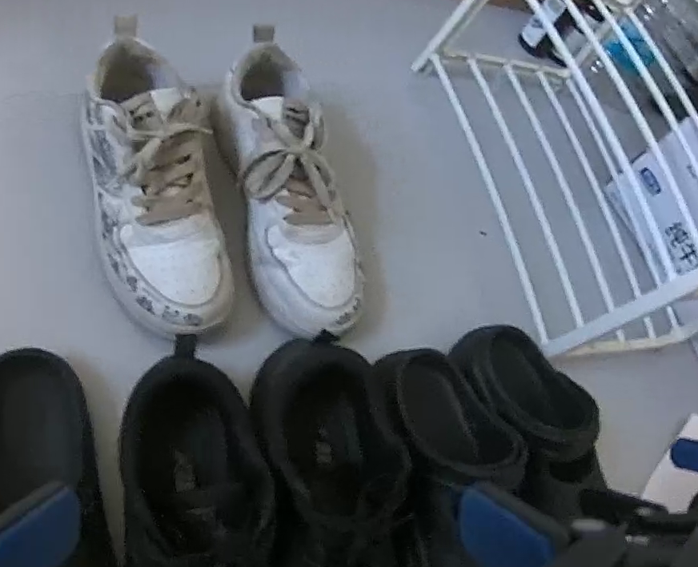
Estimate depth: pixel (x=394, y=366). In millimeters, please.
506 mm
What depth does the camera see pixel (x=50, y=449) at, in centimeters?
40.4 cm
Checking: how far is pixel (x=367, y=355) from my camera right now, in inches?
22.2 in
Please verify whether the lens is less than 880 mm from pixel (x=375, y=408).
yes
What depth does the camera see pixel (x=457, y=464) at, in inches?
17.5 in
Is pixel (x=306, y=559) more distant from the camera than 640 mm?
no
